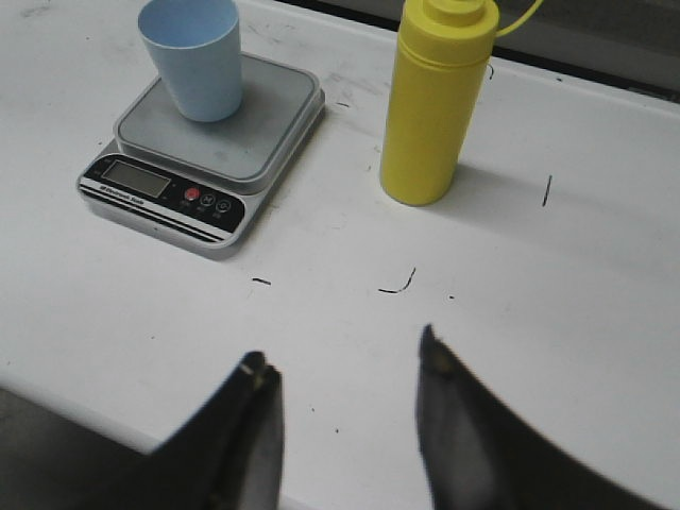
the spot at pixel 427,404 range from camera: 10.3 cm
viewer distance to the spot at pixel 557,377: 36.9 cm
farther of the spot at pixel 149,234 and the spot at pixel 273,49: the spot at pixel 273,49
